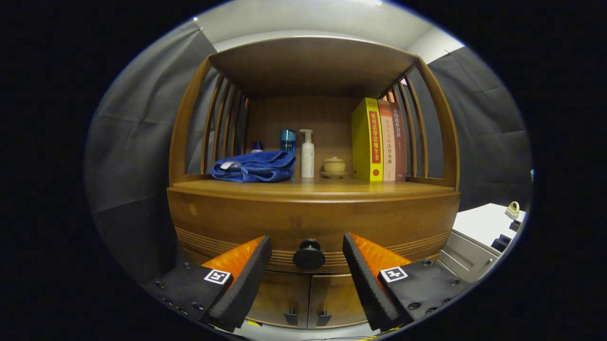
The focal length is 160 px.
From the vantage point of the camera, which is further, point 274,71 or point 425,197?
point 274,71

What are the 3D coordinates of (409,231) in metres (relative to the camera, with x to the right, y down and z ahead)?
(0.175, 0.107, 0.208)

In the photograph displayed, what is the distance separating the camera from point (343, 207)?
0.679 ft

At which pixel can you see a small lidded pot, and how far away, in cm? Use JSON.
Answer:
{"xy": [334, 166], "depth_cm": 50.0}

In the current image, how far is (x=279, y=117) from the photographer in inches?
23.01

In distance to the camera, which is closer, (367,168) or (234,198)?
(234,198)

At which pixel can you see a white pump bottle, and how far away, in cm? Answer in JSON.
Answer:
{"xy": [307, 156], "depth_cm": 53.4}

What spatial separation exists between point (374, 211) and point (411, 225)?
8.6 centimetres

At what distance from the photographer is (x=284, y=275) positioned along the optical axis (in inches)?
8.03

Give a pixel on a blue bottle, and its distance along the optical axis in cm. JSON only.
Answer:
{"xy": [288, 141], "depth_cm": 51.7}

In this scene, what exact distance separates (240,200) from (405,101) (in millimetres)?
542

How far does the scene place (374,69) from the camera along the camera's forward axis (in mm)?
342

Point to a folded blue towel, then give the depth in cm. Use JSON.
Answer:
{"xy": [253, 166], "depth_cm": 31.6}

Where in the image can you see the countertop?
(308, 189)

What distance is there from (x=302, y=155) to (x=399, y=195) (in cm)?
38.8

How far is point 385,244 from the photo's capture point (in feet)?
0.691

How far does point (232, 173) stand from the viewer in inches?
12.67

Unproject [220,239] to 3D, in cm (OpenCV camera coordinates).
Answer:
(-15.1, 12.5, 21.6)

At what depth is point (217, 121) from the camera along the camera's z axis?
38.2 cm

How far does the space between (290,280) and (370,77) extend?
0.665 meters

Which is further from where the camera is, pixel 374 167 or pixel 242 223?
pixel 374 167

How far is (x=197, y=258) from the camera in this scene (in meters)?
0.208
